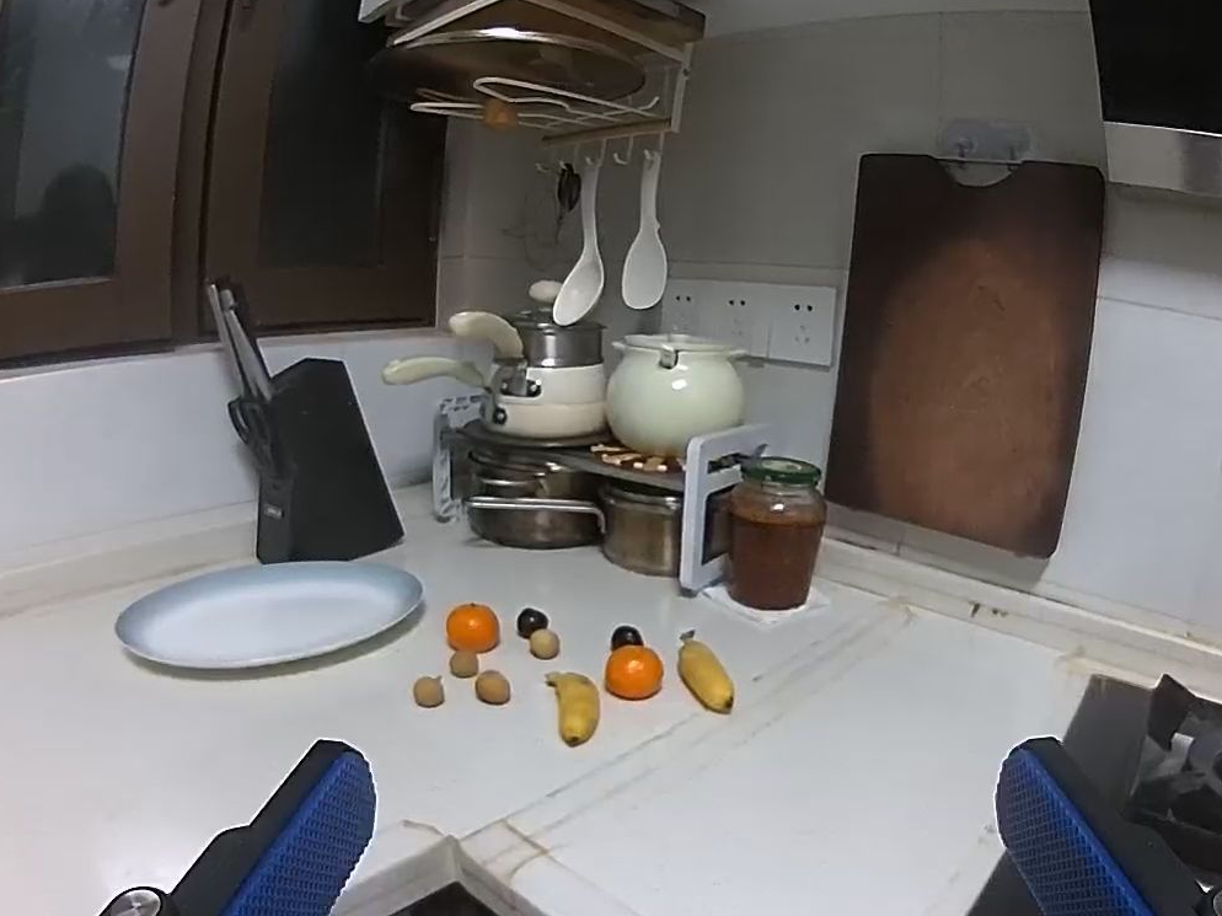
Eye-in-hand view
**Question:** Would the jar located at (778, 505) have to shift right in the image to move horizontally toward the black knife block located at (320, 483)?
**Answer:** no

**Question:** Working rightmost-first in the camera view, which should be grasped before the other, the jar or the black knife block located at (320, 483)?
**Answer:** the jar

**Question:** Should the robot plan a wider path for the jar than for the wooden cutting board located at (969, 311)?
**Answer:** no

